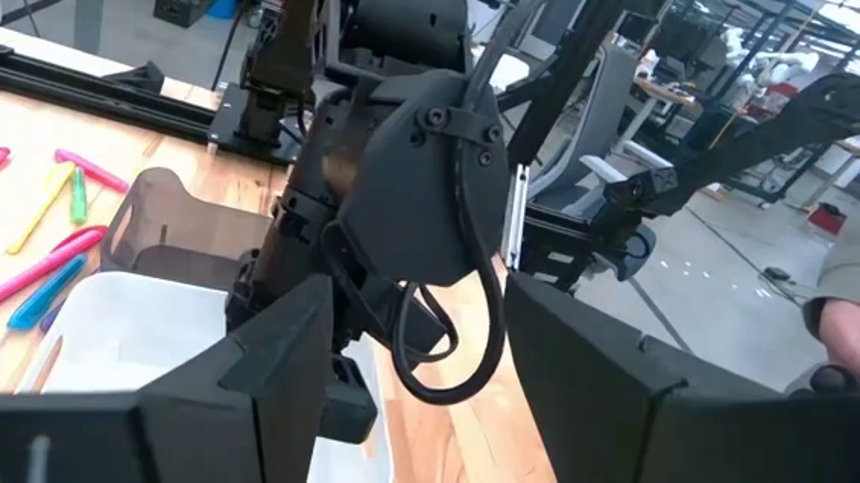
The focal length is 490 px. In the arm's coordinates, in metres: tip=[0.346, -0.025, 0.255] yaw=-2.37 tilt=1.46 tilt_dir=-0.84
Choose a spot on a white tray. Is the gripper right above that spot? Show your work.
White tray: at (135, 324)
Going straight down, the gripper lands: below the picture
Gap right in the picture: about -0.112 m
Gap up in the picture: about 0.176 m
Picture right, in the arm's axes = (cos(yaw), sin(yaw)) = (cos(-2.37), sin(-2.37)) = (-0.717, -0.697)
Picture up, in the arm's axes = (-sin(yaw), cos(yaw)) = (0.697, -0.717)
Move = gap right * picture right + gap up * picture up = -0.112 * (-0.717, -0.697) + 0.176 * (0.697, -0.717) = (0.203, -0.048) m
Target = tip + move = (0.346, -0.025) + (0.203, -0.048) = (0.549, -0.073) m
Distance to move = sqrt(0.203^2 + (-0.048)^2) = 0.209 m
Lined up (within 0.02 m)? 0.209 >= 0.02, so no
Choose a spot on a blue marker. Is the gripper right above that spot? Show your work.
Blue marker: at (34, 307)
Going straight down, the gripper lands: below the picture
Gap right in the picture: about -0.192 m
Gap up in the picture: about 0.197 m
Picture right, in the arm's axes = (cos(yaw), sin(yaw)) = (cos(-2.37), sin(-2.37)) = (-0.717, -0.697)
Picture up, in the arm's axes = (-sin(yaw), cos(yaw)) = (0.697, -0.717)
Move = gap right * picture right + gap up * picture up = -0.192 * (-0.717, -0.697) + 0.197 * (0.697, -0.717) = (0.275, -0.007) m
Target = tip + move = (0.346, -0.025) + (0.275, -0.007) = (0.621, -0.032) m
Distance to move = sqrt(0.275^2 + (-0.007)^2) = 0.275 m
Lined up (within 0.02 m)? 0.275 >= 0.02, so no
